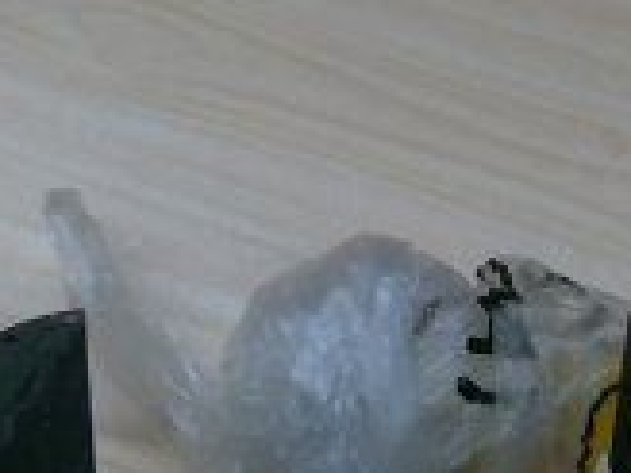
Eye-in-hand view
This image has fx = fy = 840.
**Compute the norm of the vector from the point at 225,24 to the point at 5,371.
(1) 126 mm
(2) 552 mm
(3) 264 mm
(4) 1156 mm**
1

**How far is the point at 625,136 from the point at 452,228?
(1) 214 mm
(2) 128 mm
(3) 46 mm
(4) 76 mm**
3

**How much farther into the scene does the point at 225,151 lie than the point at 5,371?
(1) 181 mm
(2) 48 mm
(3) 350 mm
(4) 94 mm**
4

